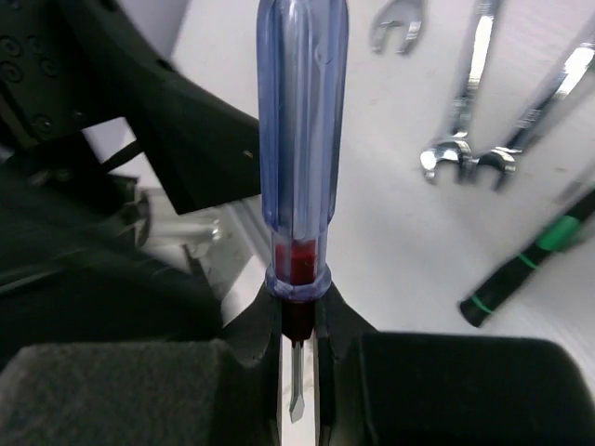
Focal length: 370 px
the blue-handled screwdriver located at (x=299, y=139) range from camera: 8 cm
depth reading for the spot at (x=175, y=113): 14 cm
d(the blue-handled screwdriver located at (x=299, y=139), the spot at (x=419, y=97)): 20 cm
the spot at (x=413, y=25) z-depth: 25 cm
